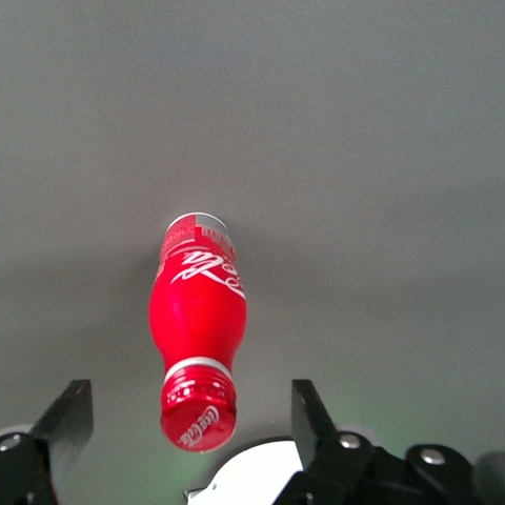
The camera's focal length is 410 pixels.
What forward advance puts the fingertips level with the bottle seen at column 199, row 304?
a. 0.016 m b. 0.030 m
b. 0.030 m
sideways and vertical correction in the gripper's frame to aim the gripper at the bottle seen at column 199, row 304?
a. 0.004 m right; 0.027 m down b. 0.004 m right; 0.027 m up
b. 0.004 m right; 0.027 m up
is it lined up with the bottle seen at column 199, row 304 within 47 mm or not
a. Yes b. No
a. Yes
